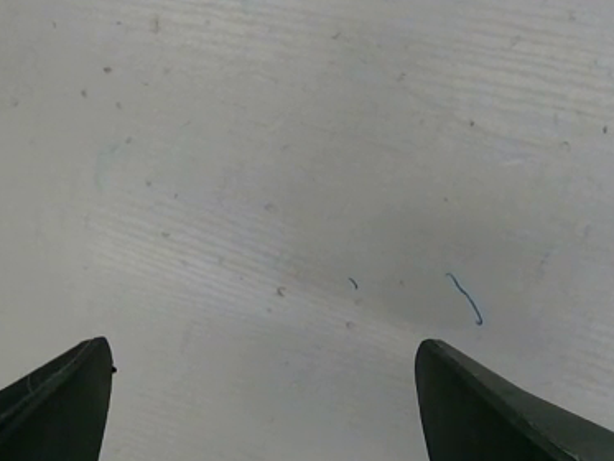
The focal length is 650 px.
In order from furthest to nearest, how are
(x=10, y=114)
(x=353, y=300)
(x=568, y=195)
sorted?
(x=10, y=114) → (x=353, y=300) → (x=568, y=195)

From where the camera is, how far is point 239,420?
0.283m

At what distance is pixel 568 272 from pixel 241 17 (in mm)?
162

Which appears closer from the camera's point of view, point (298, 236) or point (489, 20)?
point (489, 20)

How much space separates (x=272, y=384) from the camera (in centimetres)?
27.8

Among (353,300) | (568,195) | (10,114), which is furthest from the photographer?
(10,114)

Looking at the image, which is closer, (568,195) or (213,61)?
(568,195)

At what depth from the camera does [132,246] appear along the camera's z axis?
0.287 meters

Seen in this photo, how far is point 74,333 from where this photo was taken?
11.75 inches

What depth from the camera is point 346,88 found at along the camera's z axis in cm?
25.9

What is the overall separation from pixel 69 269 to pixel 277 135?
0.117 metres

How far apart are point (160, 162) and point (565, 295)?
0.172 meters

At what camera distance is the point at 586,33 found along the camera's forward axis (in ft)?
0.781

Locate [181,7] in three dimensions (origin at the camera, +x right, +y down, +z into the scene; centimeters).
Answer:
(-5.2, -9.2, 27.1)

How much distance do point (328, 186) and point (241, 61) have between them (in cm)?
6.2

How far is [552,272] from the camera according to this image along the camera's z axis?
0.248m

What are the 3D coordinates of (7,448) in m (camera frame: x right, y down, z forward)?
(-0.042, 0.031, 0.087)

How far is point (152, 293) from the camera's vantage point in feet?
0.941

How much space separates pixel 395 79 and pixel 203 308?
0.124 metres

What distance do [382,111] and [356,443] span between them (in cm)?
13.8

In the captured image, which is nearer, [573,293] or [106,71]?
[573,293]

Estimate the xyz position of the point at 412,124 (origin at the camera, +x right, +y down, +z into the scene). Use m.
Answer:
(0.040, -0.040, 0.255)

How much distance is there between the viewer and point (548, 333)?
0.821 ft
